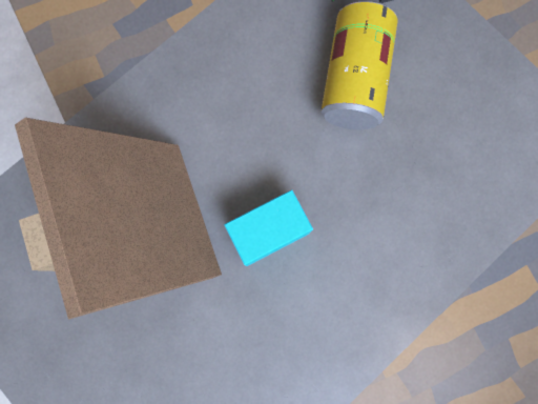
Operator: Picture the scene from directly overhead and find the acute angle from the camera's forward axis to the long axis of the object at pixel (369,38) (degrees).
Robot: ~10 deg
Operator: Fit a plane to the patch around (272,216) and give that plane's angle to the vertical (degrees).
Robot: ~90 deg
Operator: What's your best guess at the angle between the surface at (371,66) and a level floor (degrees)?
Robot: ~14 deg
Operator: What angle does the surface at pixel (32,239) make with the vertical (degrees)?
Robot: ~90 deg
